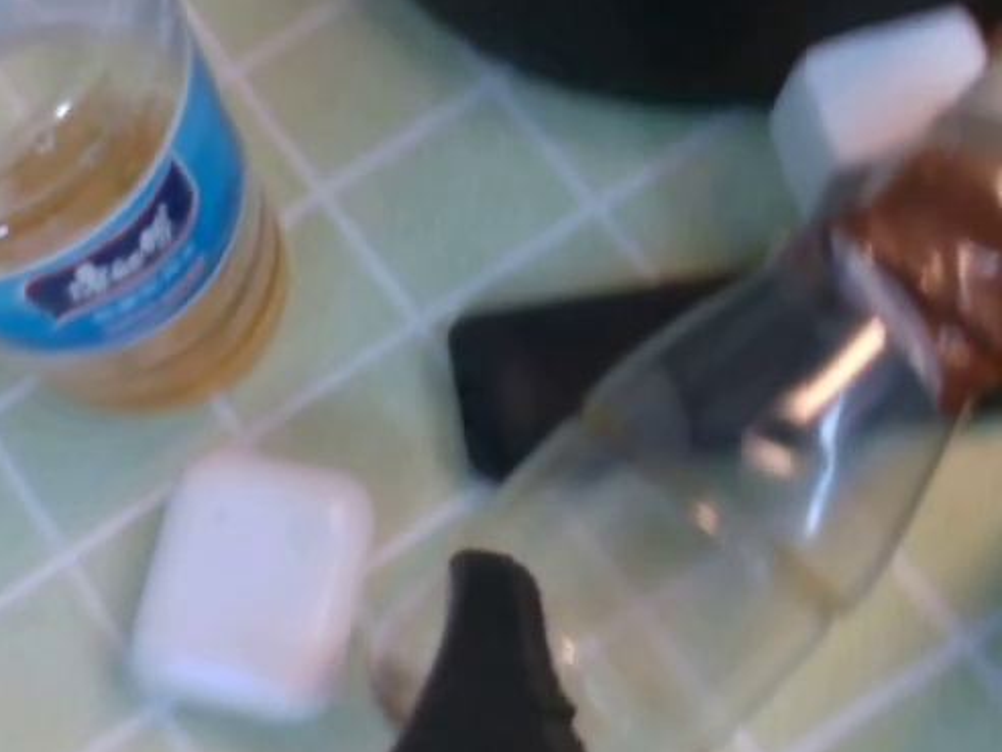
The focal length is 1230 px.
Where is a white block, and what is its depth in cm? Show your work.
Pixel: (243, 626)
Endpoints: (226, 707), (282, 463)
Size in the image = √((282 − 226)² + (707 − 463)²) = 250 px
Physical size ≈ 5.1 cm
Depth = focal length × physical size / size in the image = 1230 × 5.1 / 250 = 25.1 cm
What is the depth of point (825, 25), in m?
0.262
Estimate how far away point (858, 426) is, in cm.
20.2
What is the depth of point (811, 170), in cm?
24.4
